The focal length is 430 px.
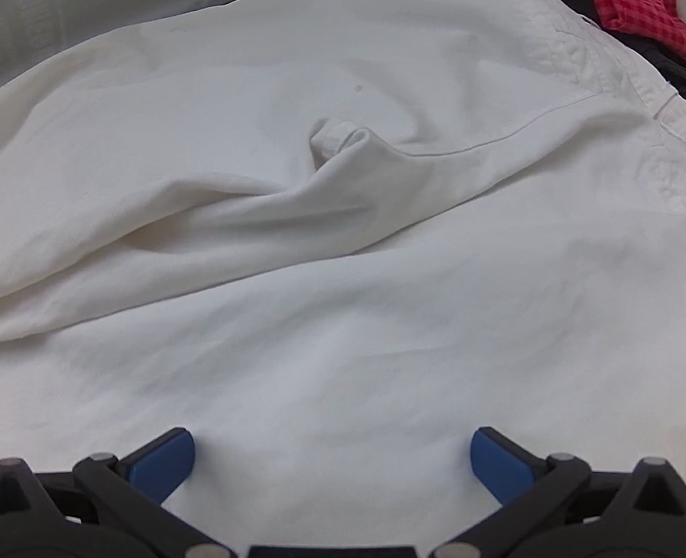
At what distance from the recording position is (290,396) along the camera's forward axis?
0.143 metres

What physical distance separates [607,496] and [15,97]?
41.5 cm

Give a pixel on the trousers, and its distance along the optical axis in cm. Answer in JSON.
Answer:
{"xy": [327, 331], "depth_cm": 15.2}

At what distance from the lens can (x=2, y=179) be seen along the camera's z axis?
0.209 metres

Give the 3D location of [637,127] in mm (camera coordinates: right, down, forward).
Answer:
(201, -110, 229)

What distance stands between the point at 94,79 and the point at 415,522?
34.7 cm

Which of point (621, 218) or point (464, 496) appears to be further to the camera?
point (621, 218)

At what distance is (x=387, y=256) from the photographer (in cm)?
16.2

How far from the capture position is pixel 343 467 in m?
0.133

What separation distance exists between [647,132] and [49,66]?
455mm

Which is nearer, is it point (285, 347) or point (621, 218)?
point (285, 347)

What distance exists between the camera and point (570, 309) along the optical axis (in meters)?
0.162

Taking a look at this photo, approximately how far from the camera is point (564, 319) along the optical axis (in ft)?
0.526

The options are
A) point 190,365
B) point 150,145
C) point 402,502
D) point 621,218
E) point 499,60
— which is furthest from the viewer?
point 499,60

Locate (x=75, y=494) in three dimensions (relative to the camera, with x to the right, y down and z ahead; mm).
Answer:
(-57, 44, 68)

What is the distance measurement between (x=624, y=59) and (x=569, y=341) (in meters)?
0.299

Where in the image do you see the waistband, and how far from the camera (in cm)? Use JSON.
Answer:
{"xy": [612, 72], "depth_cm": 26.7}

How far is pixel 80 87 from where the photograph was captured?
0.834ft

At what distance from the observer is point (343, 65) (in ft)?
0.837
